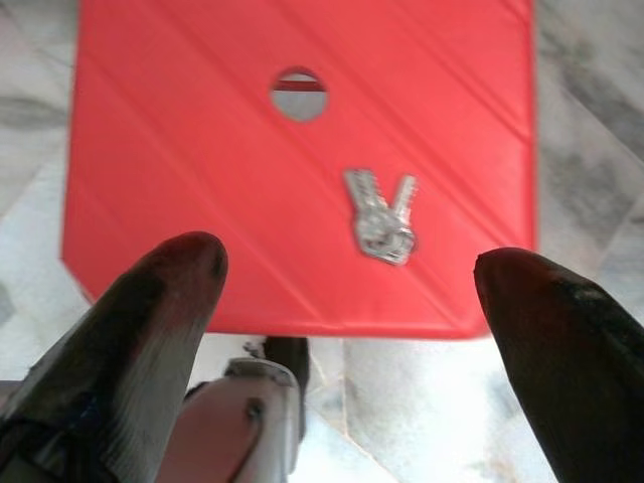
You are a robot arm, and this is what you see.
1. Measure point (265,193) to the keys at (380,217), straight line.
A. 4.1 centimeters B. 9.7 centimeters C. 6.3 centimeters
C
2. Quick check: how far is point (555,441) from point (521,64)?
A. 10.1 centimeters B. 4.8 centimeters C. 21.4 centimeters D. 45.3 centimeters
C
3. If I'm looking through this camera, how far away is point (265,193)?
A. 22.0 centimeters B. 10.2 centimeters C. 4.7 centimeters
A
